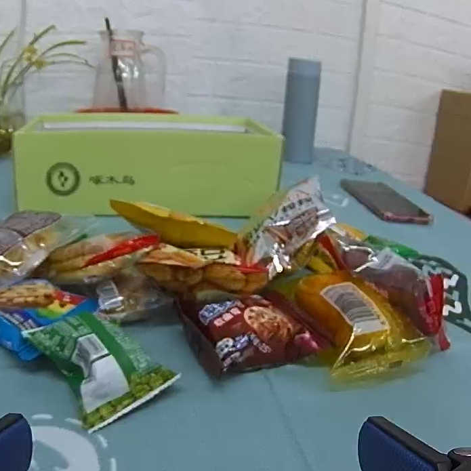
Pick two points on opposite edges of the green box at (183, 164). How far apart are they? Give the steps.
Real span: about 27.6 cm
Opposite edges: (14, 162), (280, 166)
Apparent span = sqrt((280 - 14)^2 + (166 - 162)^2) = 266 px
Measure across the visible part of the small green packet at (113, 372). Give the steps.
Real span: about 6.1 cm
Opposite edges: (75, 314), (136, 407)
Apparent span = sqrt((136 - 75)^2 + (407 - 314)^2) = 111 px
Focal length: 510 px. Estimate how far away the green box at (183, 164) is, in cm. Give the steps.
Distance = focal length * real span / apparent span = 510 * 27.6 / 266 = 52.9 cm
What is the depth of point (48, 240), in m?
0.36
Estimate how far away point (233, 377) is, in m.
0.29
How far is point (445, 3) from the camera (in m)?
0.88
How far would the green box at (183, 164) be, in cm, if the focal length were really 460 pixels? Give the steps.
Distance = focal length * real span / apparent span = 460 * 27.6 / 266 = 47.7 cm
